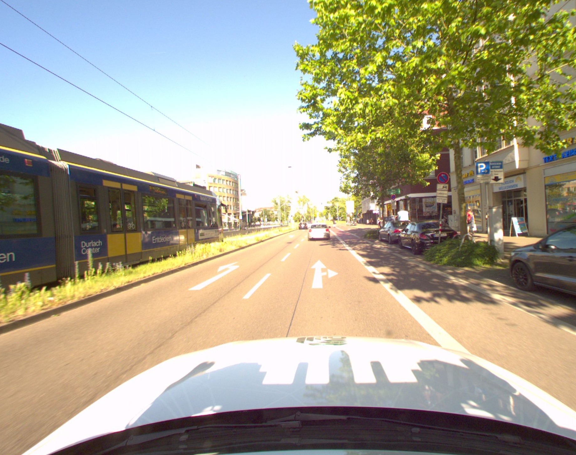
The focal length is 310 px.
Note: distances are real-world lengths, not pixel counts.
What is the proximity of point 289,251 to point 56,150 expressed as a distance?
32.6 feet

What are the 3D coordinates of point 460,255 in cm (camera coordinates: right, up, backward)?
(557, -89, -935)

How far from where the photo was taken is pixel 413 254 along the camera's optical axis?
1298cm

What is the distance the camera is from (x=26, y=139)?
7.02 meters

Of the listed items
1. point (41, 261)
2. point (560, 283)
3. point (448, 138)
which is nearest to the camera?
point (560, 283)

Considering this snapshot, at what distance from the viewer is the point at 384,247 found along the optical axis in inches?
658

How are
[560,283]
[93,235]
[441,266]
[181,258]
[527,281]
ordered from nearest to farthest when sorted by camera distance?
[560,283] → [527,281] → [93,235] → [441,266] → [181,258]

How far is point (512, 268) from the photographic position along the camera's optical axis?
6.16 metres

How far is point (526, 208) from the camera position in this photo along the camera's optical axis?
17.0 m

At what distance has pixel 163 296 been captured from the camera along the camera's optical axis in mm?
6593

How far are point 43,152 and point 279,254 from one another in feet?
30.3

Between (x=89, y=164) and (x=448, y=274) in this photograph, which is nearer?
(x=448, y=274)

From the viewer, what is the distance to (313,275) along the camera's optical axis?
835 cm

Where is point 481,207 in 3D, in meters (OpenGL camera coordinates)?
(13.66, 1.41, -20.19)

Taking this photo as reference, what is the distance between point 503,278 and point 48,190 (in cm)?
1063

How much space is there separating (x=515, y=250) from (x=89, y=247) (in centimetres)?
997

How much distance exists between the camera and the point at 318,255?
13.3 meters

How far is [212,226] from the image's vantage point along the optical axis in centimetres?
1700

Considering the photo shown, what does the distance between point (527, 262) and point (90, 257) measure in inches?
386

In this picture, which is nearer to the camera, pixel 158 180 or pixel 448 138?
pixel 448 138

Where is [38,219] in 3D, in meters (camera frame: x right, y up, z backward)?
(-5.14, 0.17, -6.95)

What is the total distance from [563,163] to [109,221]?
59.9 feet
